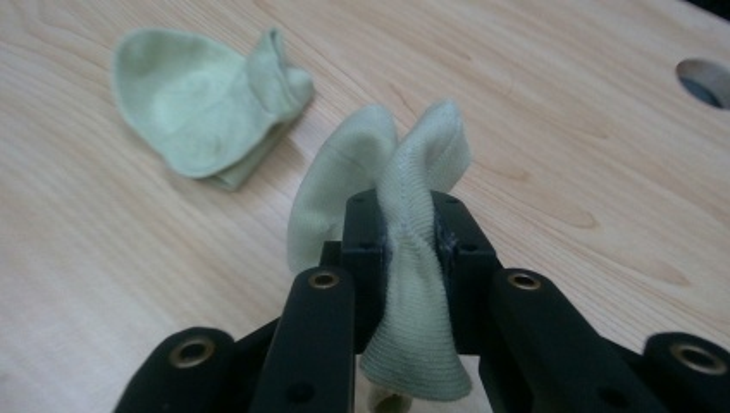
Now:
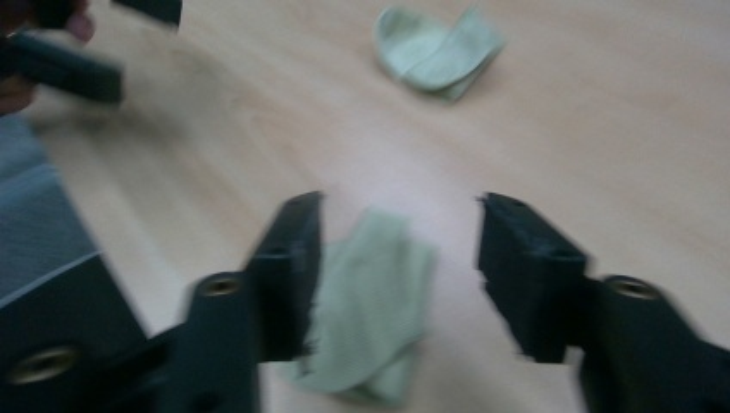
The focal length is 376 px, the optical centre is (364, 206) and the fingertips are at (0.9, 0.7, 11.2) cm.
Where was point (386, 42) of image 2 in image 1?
[144, 80]
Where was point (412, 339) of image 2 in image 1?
out of view
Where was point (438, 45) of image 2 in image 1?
[227, 87]
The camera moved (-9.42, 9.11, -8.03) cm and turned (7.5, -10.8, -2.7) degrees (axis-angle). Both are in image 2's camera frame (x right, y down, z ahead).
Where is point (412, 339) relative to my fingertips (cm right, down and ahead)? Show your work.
Match in image 1: out of view, so can't triangulate
Estimated depth ≈ 17.9 cm
Right of the camera = (x - centre x) × depth / focal length = (412 - 364) × 17.9 / 376 = 2.3 cm
Down from the camera = (y - centre y) × depth / focal length = (339 - 206) × 17.9 / 376 = 6.3 cm
From the fingertips = (right, down, depth) - fingertips = (2.3, 6.3, 17.9) - (0.9, 0.7, 11.2) = (1.4, 5.6, 6.7) cm
Would closing now pinch that exact spot? no
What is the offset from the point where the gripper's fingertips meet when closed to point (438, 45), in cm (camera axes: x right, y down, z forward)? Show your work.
Match in image 1: (227, 87)
Lens distortion: small
Corrected for the turn = (227, 87) rotated by (-7.5, 10.8, 2.7) degrees = (310, 139)
Disparity in x = 310 - 438 = -128 px
Pixels from centre = 310 - 364 = -54 px
Depth = (focal length × move right - pixels from centre × move ahead) / disparity = (376 × (-9.42) - (-54) × (-8.03)) / (-128) = (-3541.92 - 433.62) / (-128) = -3975.54 / (-128) = 31.1 cm
Right of the camera = (x - centre x) × depth / focal length = (438 - 364) × 31.1 / 376 = 6.1 cm
Down from the camera = (y - centre y) × depth / focal length = (45 - 206) × 31.1 / 376 = -13.3 cm
From the fingertips = (right, down, depth) - fingertips = (6.1, -13.3, 31.1) - (0.9, 0.7, 11.2) = (5.2, -14.0, 19.9) cm
Would closing now pinch that exact spot? no
